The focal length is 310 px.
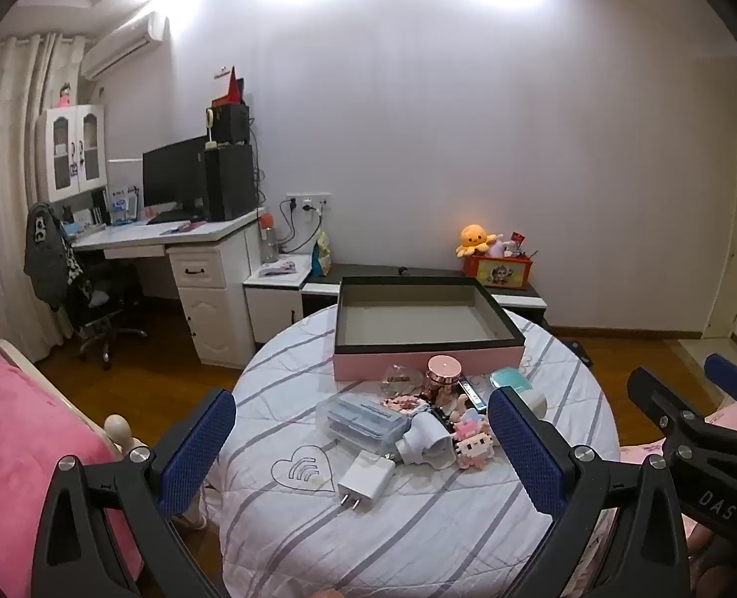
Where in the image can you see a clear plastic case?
(361,418)

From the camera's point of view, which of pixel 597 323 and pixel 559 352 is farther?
pixel 597 323

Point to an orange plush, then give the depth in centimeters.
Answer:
[475, 239], 138.4 centimeters

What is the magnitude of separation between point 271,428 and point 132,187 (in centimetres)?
219.8

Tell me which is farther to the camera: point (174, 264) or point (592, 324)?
point (592, 324)

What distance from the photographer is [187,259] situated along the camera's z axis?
1176 mm

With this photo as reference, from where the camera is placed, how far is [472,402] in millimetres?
356

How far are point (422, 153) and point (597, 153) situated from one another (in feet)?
3.467

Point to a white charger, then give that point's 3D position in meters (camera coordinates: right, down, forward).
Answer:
(365,479), at (-0.002, 0.173, 0.256)

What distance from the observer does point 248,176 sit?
139.9cm

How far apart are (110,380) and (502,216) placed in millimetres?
2384

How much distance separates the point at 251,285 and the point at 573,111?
1.963 m

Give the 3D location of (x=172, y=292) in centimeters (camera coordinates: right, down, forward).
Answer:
(-145.5, -5.4, 193.5)

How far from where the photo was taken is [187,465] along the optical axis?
6.7 cm

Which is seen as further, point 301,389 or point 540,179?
point 540,179

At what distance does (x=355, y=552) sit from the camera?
0.651 ft

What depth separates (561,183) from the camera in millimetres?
1349

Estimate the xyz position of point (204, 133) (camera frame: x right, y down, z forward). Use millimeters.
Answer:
(-964, -987, 1421)

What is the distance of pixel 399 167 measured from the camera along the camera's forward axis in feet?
4.726

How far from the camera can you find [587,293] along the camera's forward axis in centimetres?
159.4
